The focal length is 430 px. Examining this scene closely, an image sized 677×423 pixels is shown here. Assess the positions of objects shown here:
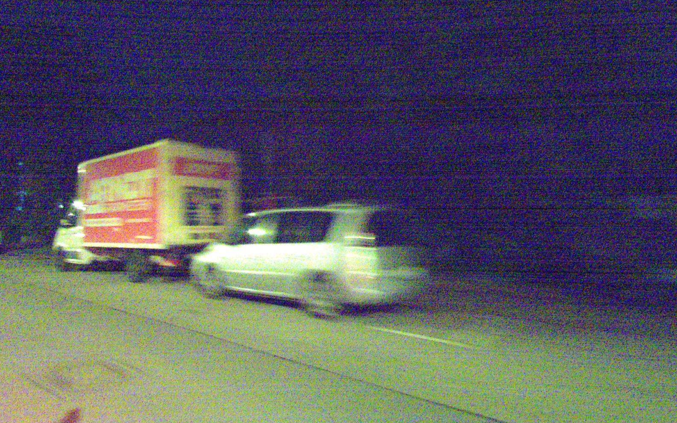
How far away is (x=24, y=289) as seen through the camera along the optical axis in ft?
30.3

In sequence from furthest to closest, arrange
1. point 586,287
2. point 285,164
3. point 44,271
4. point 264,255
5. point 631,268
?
point 285,164, point 44,271, point 586,287, point 631,268, point 264,255

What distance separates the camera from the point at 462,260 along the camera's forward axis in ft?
33.5

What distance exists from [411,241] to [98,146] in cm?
2594

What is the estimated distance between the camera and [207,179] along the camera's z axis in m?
10.2

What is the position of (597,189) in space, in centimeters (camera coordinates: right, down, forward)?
(511, -41, 885)

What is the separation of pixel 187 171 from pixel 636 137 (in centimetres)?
937

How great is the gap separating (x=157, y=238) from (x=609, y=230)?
8.84 meters

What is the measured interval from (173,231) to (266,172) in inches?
529

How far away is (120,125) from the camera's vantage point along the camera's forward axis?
2842cm

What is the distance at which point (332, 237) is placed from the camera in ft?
20.7

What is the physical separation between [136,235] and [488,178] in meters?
8.34

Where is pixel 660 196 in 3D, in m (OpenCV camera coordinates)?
(6.67, -0.30, 9.38)

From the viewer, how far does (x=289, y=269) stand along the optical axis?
6696 mm

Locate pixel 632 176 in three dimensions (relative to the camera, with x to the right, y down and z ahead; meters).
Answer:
(5.43, -0.63, 8.32)

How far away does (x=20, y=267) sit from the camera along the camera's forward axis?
14.6 metres

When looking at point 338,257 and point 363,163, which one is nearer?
point 338,257

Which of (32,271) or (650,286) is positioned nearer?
(650,286)

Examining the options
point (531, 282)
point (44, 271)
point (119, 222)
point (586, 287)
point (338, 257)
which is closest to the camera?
point (338, 257)

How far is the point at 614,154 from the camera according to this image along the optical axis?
25.7 ft

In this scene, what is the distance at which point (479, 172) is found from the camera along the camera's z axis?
1105 cm

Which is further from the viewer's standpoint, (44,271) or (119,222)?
(44,271)

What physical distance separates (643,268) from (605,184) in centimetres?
192
